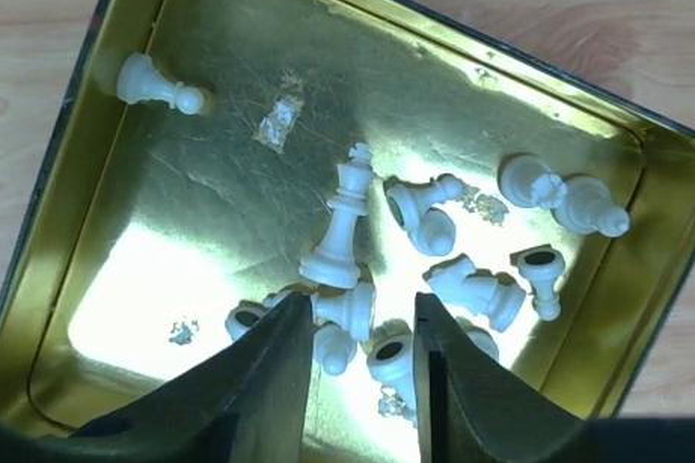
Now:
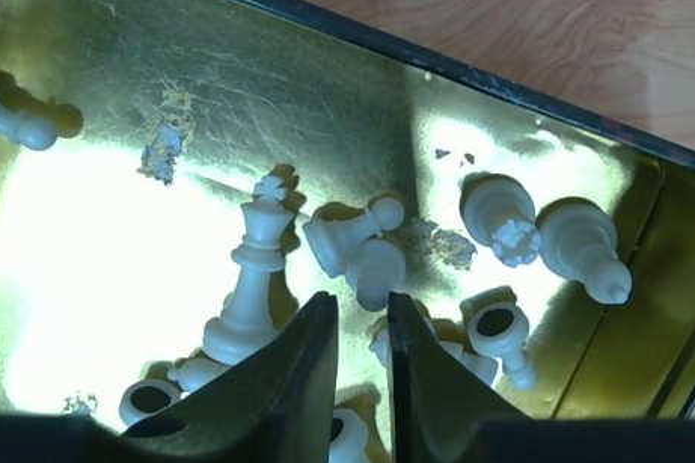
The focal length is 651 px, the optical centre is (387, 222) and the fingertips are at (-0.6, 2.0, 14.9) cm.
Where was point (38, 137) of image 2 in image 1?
[192, 102]
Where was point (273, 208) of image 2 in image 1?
[363, 166]
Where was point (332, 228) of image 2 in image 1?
[411, 190]
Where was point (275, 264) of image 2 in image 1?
[361, 210]
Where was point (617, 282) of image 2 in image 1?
[620, 218]
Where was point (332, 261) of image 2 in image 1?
[412, 217]
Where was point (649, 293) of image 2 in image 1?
[637, 242]
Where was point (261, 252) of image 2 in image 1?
[352, 199]
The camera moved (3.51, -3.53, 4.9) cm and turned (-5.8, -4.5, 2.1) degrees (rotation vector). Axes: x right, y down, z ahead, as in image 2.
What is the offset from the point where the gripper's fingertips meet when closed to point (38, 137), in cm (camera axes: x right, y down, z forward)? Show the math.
Match in image 1: (192, 102)
Lens distortion: small
Corrected for the turn = (192, 102) rotated by (5.8, 4.5, -2.1) degrees = (237, 42)
Shift in x = 237 - 38 = 199 px
Pixels from centre = 237 - 387 = -150 px
Depth = (focal length * move right - pixels from centre * move ahead) / shift = (651 * 3.51 - (-150) * 4.9) / 199 = (2285.01 - (-735)) / 199 = 3020.01 / 199 = 15.2 cm
Right of the camera = (x - centre x) * depth / focal length = (38 - 387) * 15.2 / 651 = -8.1 cm
Down from the camera = (y - centre y) * depth / focal length = (137 - 222) * 15.2 / 651 = -2.0 cm
Offset = (right, down, depth) - fingertips = (-8.1, -2.0, 15.2) - (-0.6, 2.0, 14.9) = (-7.5, -4.0, 0.3) cm
Between the fingers? no
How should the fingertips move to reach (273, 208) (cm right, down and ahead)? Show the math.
Match in image 1: (363, 166)
Lens distortion: small
Corrected for the turn = (363, 166) rotated by (5.8, 4.5, -2.1) degrees = (411, 99)
Shift in x = 411 - 273 = 138 px
Pixels from centre = 411 - 387 = 24 px
Depth = (focal length * move right - pixels from centre * move ahead) / shift = (651 * 3.51 - 24 * 4.9) / 138 = (2285.01 - 117.6) / 138 = 2167.41 / 138 = 15.7 cm
Right of the camera = (x - centre x) * depth / focal length = (273 - 387) * 15.7 / 651 = -2.7 cm
Down from the camera = (y - centre y) * depth / focal length = (208 - 222) * 15.7 / 651 = -0.3 cm
Offset = (right, down, depth) - fingertips = (-2.7, -0.3, 15.7) - (-0.6, 2.0, 14.9) = (-2.1, -2.3, 0.8) cm
Between the fingers? no
